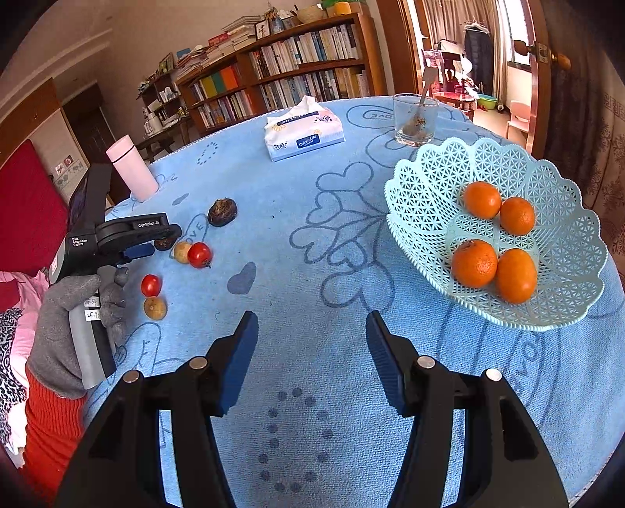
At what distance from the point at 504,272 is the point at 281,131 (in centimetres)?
35.4

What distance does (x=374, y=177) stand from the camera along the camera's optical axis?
27.9 cm

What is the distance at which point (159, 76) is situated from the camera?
1.567 meters

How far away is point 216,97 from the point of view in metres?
1.487

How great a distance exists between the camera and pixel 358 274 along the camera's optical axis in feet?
0.654

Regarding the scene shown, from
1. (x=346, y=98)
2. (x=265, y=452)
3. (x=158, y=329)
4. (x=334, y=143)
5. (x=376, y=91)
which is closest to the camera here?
(x=265, y=452)

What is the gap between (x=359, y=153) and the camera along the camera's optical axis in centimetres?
32.2

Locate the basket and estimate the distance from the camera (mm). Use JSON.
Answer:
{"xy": [430, 195], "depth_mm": 213}

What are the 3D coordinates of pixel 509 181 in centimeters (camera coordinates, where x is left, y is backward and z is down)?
(-21.9, -18.6, -8.2)

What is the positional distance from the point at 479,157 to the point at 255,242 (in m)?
0.270

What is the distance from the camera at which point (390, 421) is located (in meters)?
0.119

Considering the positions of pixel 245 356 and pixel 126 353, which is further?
pixel 126 353

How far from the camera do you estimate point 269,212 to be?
28.5 centimetres

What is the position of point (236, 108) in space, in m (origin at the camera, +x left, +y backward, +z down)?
(0.561, -1.520, -1.127)

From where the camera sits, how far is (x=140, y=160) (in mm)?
407

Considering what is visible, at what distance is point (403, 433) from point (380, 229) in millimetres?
177

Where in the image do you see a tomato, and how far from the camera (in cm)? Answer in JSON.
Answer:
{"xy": [150, 284], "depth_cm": 23.2}

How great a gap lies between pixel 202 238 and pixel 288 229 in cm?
12.1

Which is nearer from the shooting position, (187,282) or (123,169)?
(187,282)
